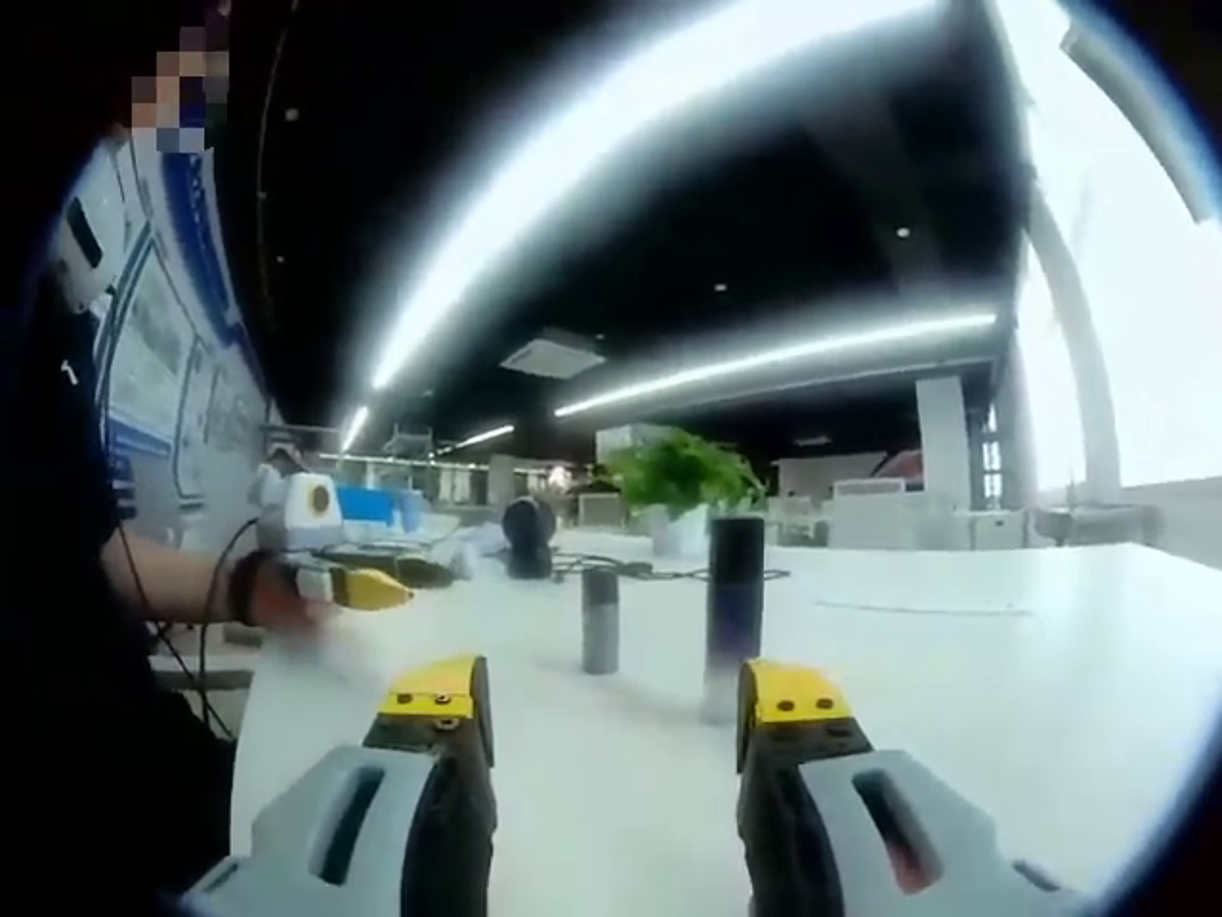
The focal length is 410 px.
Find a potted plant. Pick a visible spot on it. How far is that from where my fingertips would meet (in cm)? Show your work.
Where the fingertips would meet: at (663, 636), depth: about 12.8 cm
Potted plant: at (673, 476), depth: about 94.6 cm
Ahead = object depth - fingertip depth = 94.6 - 12.8 = 81.8 cm
Right of the fingertips: about 9.1 cm
Down from the fingertips: about -4.4 cm
Total distance = sqrt(ahead^2 + right^2 + down^2) = sqrt(81.8^2 + 9.1^2 + (-4.4)^2) = 82.4 cm
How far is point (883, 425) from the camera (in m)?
4.500
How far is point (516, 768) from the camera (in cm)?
15.0
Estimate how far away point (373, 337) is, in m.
3.516
